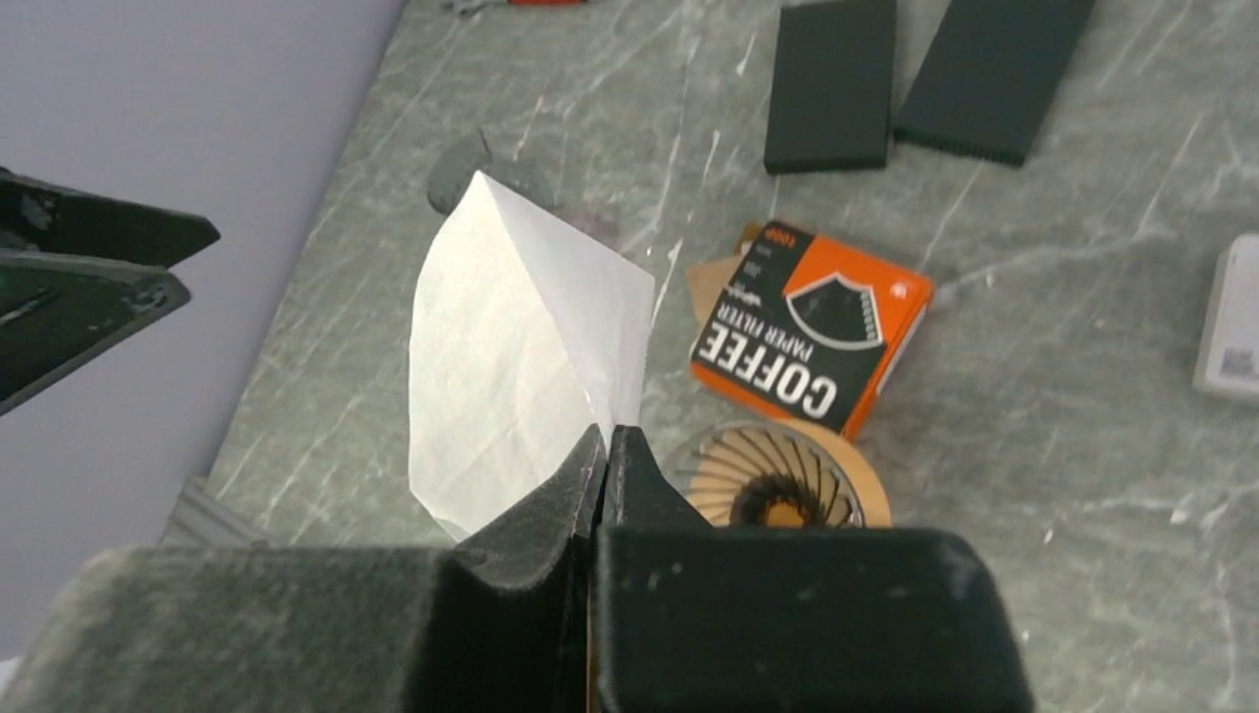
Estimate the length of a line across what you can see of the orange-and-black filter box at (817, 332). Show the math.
Physical size: about 13.6 cm
Edge pixels: (726, 287), (891, 369)
Size in the image = sqrt((891 - 726)^2 + (369 - 287)^2) = 184 px
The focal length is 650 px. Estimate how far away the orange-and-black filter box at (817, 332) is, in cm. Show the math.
Depth = focal length * physical size / size in the image = 650 * 13.6 / 184 = 48.0 cm
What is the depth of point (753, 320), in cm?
49.4
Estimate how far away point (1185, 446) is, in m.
0.417
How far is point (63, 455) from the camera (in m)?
0.668
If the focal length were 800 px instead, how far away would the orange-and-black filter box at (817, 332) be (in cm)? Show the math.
Depth = focal length * physical size / size in the image = 800 * 13.6 / 184 = 59.1 cm
